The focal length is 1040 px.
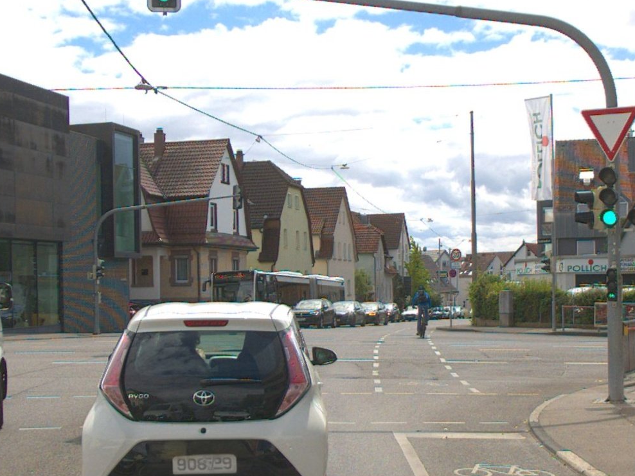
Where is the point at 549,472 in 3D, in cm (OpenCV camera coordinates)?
(211, 203, 931)

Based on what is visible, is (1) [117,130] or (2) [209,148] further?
(2) [209,148]

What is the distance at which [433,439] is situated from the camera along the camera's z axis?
11379mm

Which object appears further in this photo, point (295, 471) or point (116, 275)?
point (116, 275)

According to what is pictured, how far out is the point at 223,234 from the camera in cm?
6377

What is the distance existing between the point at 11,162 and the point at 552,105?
88.5ft

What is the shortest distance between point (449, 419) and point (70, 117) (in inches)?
1443

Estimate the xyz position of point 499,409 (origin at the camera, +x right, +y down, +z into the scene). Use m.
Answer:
(2.55, 2.29, 14.44)

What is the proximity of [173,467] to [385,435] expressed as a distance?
5409 mm

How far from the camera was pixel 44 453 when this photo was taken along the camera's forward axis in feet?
33.8

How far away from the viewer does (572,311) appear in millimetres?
44357

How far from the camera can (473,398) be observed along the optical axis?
52.2 ft

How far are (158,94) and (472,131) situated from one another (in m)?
30.0

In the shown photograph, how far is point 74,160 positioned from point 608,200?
147 ft

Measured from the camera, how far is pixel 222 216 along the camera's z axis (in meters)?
63.7

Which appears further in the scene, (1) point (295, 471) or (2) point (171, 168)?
(2) point (171, 168)

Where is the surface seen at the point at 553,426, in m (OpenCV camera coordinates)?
(2.73, 2.09, 11.91)

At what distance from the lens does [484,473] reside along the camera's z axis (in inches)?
355

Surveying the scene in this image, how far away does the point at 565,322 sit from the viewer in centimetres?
4188

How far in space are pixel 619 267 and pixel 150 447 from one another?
4917cm

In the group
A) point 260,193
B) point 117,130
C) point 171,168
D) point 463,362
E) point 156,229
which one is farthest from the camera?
point 260,193

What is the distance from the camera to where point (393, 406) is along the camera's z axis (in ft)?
47.7

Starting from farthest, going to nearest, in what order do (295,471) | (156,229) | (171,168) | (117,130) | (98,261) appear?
(171,168) > (156,229) > (117,130) > (98,261) > (295,471)
